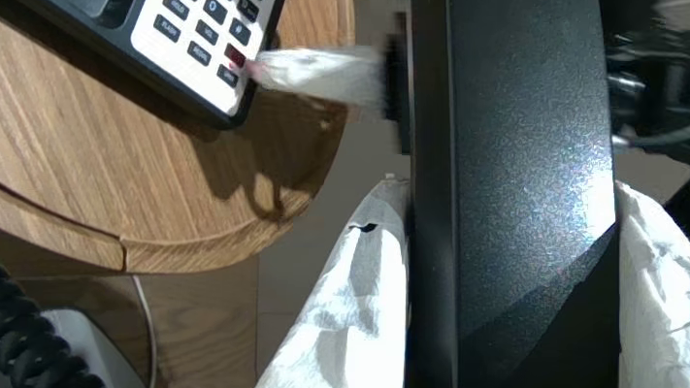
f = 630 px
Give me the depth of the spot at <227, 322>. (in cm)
131.0 centimetres

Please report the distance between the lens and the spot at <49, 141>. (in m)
0.319 metres

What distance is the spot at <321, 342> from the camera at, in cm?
7.8 centimetres

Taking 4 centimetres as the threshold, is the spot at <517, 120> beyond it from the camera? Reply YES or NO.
YES

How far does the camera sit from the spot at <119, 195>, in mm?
350 millimetres

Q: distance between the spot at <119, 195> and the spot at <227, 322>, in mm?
1001 millimetres

